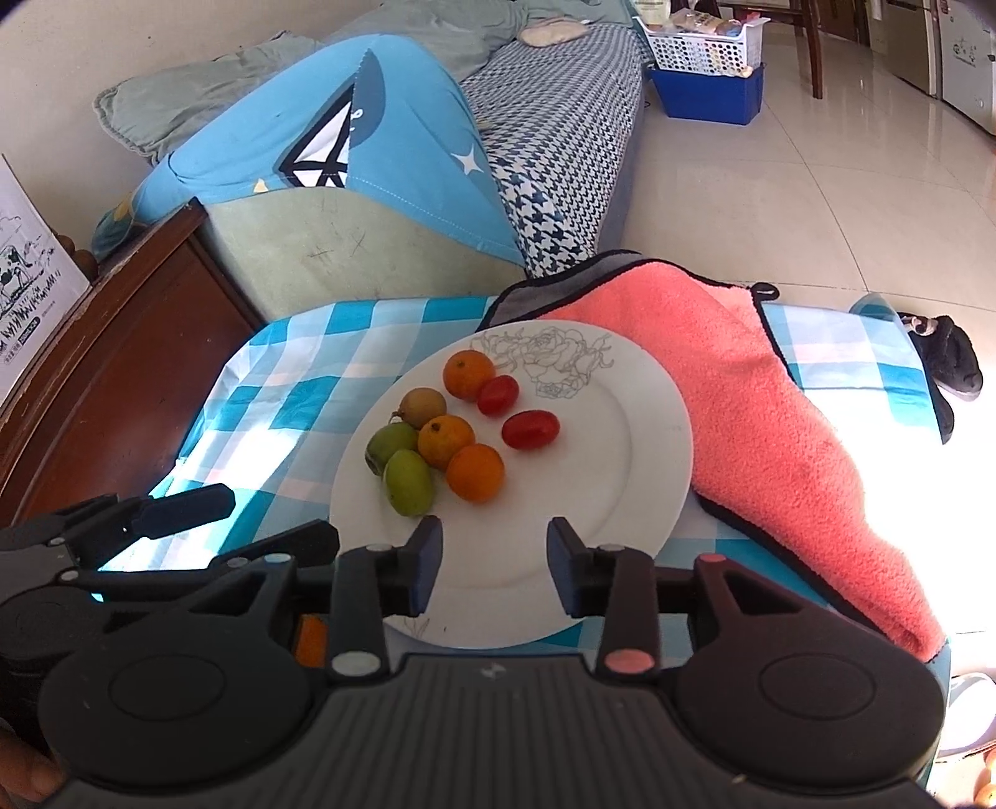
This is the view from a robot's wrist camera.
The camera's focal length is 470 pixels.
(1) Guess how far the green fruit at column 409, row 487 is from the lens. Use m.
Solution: 0.234 m.
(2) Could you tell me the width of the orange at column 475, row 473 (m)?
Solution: 0.029 m.
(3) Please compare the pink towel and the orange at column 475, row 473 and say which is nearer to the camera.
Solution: The pink towel.
